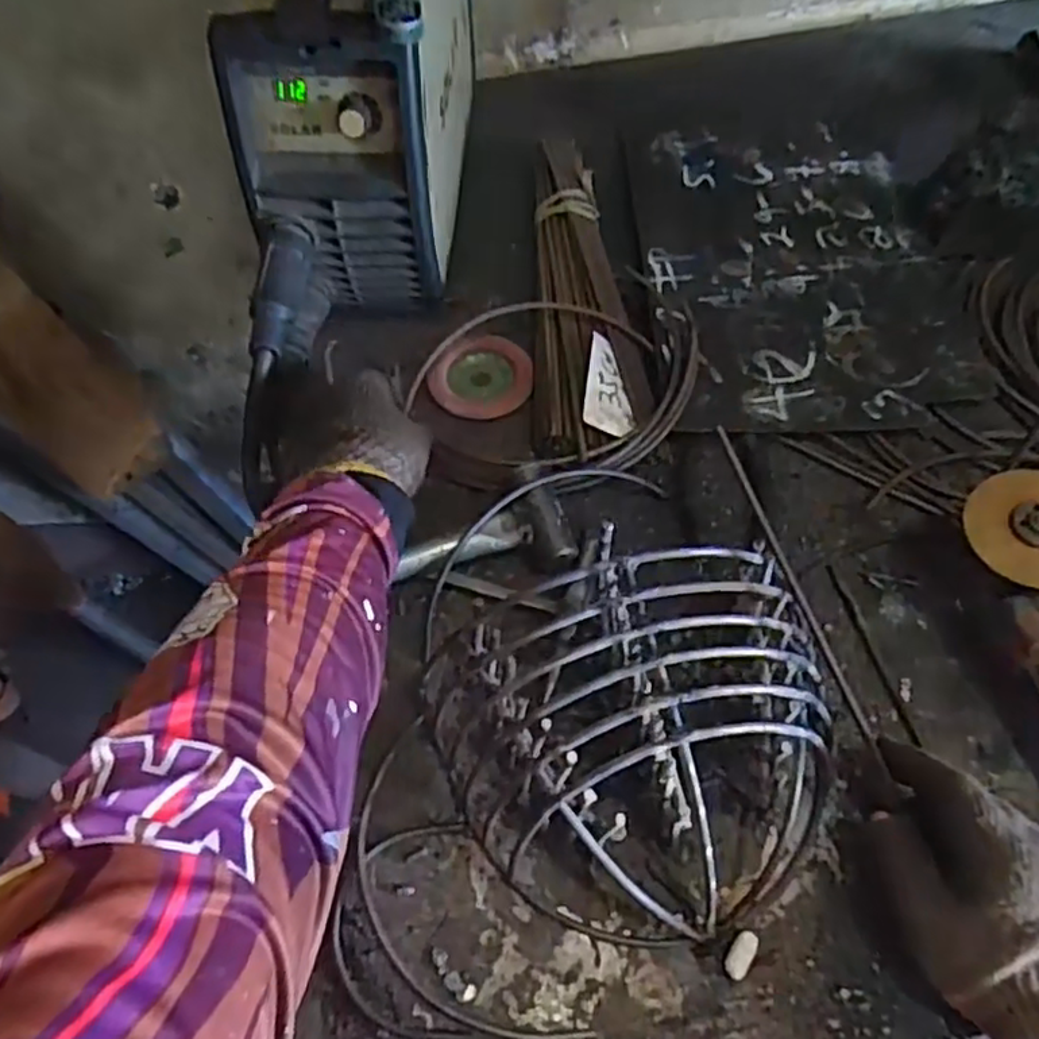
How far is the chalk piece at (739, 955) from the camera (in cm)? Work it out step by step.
Edge pixels: (752, 931), (729, 979)
Real span ≈ 2.8 cm
Span in the image = √((752 − 729)² + (979 − 931)²) = 53 px
Focal length ≈ 790 px
Depth = focal length × real span ÷ span in the image = 790 × 2.8 ÷ 53 = 41.7 cm
